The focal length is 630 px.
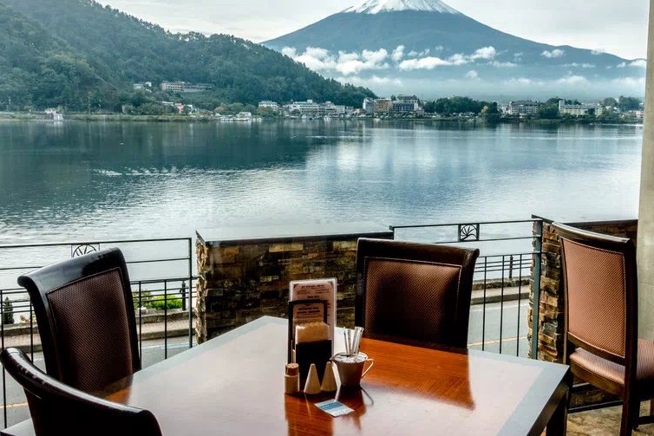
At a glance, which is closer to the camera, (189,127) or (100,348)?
(100,348)

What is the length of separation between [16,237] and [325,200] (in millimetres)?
2379

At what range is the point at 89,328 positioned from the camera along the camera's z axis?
1914 millimetres

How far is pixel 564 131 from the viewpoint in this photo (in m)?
4.19

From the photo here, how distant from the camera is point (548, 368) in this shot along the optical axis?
1.73 m

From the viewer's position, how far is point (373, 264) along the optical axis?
229 centimetres

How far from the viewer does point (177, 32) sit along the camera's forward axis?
3.82 meters

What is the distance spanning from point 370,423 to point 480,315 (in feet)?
20.5

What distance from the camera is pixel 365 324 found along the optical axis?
7.46 ft

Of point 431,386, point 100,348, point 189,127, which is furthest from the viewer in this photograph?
point 189,127

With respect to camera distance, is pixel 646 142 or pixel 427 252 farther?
pixel 646 142

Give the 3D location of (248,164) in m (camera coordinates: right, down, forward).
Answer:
(-0.55, -0.38, 4.45)

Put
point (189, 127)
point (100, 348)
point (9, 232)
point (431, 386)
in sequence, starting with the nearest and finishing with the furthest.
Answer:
1. point (431, 386)
2. point (100, 348)
3. point (9, 232)
4. point (189, 127)

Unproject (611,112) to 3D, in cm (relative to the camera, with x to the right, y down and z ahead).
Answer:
(187, -69, 401)

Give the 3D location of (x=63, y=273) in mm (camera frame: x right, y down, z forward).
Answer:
(-744, 155, 1844)

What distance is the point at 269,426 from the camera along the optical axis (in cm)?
142

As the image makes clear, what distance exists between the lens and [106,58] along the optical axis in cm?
333

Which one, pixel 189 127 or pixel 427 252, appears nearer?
pixel 427 252

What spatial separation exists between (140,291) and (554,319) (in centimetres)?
215

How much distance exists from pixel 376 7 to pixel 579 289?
3777 mm

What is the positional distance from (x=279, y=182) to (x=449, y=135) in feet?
4.33

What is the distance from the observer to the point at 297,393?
5.23 ft

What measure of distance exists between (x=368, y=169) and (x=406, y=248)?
259 centimetres
